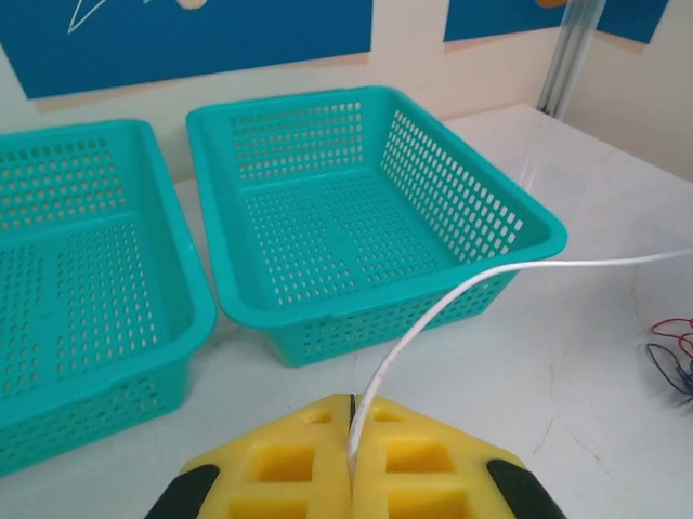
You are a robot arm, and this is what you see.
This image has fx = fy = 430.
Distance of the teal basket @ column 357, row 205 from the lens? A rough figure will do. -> 519 mm
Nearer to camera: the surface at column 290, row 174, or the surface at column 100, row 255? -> the surface at column 100, row 255
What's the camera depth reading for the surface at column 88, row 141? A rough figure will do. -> 447 mm
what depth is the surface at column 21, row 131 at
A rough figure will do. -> 455 mm
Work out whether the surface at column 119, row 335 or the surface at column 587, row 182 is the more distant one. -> the surface at column 587, row 182
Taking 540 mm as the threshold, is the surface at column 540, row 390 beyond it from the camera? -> no
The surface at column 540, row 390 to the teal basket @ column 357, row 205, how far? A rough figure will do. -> 286 mm
